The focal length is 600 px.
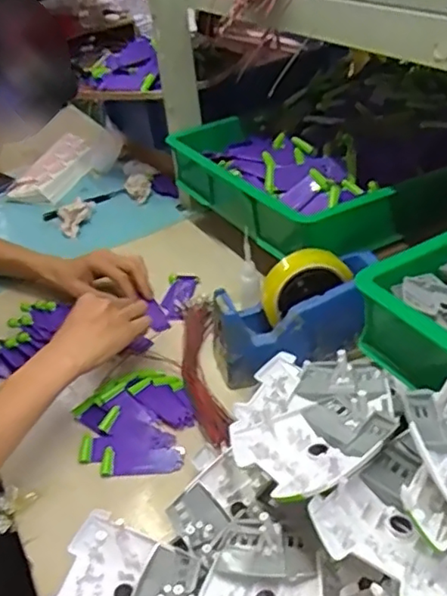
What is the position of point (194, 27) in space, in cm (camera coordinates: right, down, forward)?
(-5.5, -50.2, 113.5)

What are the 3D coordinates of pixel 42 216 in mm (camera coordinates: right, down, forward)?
(-314, -140, 1043)

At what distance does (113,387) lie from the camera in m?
0.66

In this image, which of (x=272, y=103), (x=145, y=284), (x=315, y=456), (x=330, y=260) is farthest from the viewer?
(x=272, y=103)

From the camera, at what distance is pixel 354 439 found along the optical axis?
451 millimetres

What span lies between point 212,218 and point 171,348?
312 millimetres

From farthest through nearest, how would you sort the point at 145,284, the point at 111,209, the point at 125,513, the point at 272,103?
the point at 111,209 > the point at 272,103 > the point at 145,284 > the point at 125,513

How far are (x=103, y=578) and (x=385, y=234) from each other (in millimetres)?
488

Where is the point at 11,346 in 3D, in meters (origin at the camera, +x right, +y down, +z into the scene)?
(-0.264, 0.062, 0.741)

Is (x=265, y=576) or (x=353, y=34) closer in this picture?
(x=265, y=576)

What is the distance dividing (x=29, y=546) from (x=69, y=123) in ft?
3.53

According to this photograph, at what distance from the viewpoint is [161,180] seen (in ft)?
3.50

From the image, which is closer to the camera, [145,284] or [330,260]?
[330,260]

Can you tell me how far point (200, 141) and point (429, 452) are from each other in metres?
0.69

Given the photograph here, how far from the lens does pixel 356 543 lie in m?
0.38

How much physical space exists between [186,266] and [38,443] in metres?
0.41

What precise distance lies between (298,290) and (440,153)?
0.868 ft

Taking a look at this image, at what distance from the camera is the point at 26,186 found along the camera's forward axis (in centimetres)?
110.8

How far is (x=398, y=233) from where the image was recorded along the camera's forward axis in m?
0.73

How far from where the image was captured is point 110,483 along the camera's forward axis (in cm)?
57.1

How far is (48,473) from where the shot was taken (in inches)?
23.01

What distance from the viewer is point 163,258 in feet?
3.14

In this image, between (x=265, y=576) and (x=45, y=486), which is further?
(x=45, y=486)
